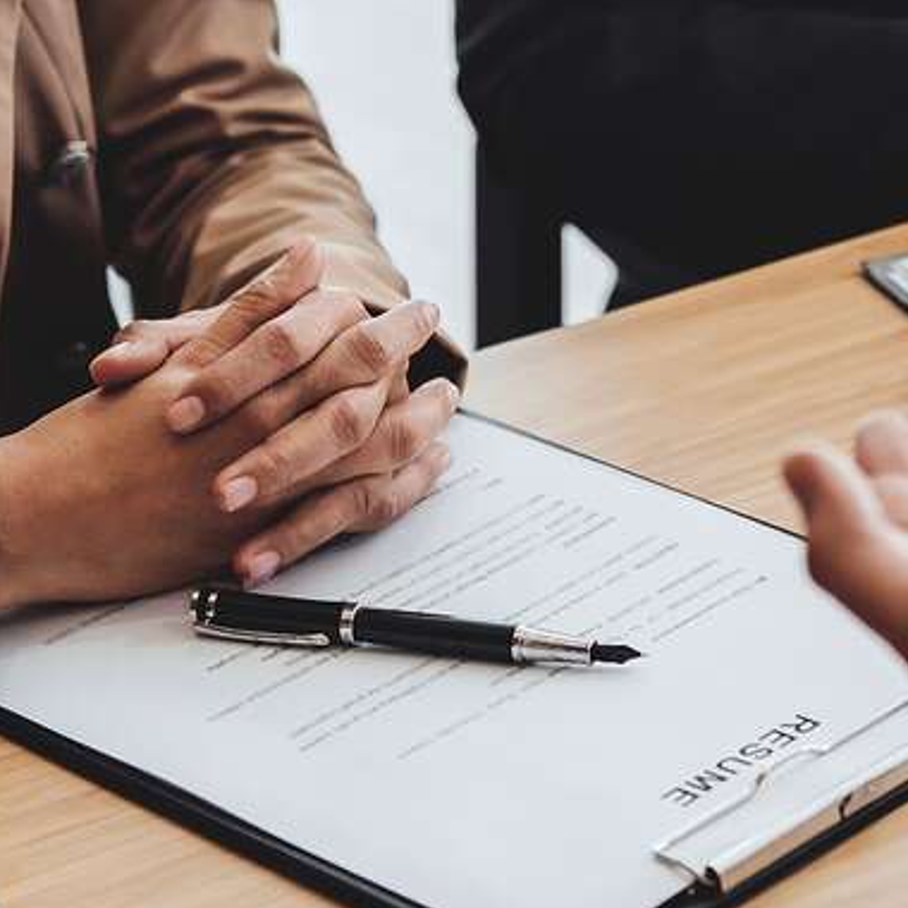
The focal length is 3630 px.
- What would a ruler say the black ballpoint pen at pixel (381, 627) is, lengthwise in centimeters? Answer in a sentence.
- At full length, the black ballpoint pen at pixel (381, 627) measures close to 12.5 centimetres.
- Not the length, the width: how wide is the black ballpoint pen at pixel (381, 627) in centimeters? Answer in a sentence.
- A grasp on the black ballpoint pen at pixel (381, 627) requires a jaw opening of about 1.0 centimetres.
